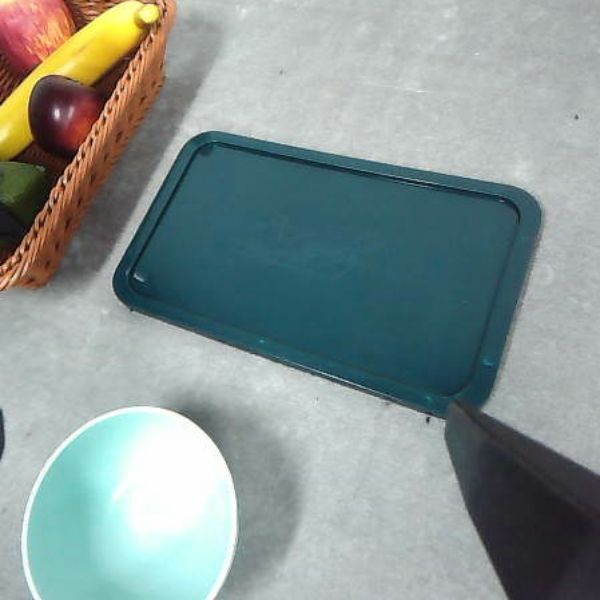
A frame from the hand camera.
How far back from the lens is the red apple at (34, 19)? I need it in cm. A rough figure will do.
51 cm.
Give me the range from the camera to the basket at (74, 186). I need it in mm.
429 mm.
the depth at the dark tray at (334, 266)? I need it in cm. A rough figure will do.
41 cm.
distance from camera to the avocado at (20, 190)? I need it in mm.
449 mm.
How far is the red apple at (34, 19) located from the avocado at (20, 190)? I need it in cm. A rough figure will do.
17 cm.
